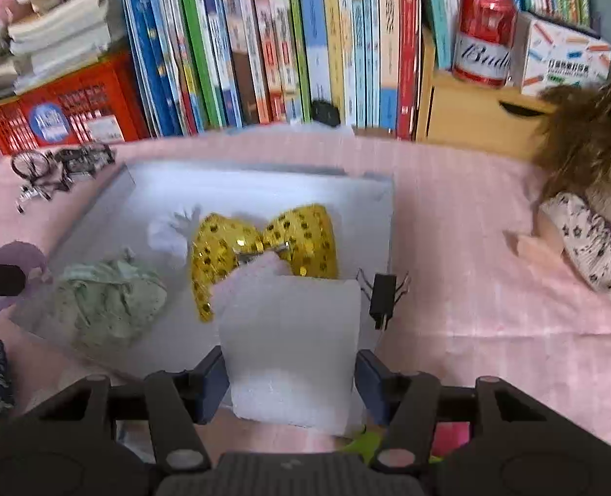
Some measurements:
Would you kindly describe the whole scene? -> A black gripper is positioned around a white block over a pale tray on a pink cloth. The tray also holds a shiny yellow bow and a crumpled green cloth, with a black clip on its edge. Behind it are a row of colourful books, a red basket and a red can on a wooden drawer unit.
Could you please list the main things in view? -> There is a row of books, a red basket, a red can, a small model bicycle or motorbike, a doll-like figure, and a pale tray holding a yellow bow, a green cloth and a white block.
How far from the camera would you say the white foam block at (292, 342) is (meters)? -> 0.120 m
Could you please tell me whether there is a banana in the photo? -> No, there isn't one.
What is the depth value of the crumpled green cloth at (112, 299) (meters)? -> 0.222 m
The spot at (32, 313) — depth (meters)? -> 0.243 m
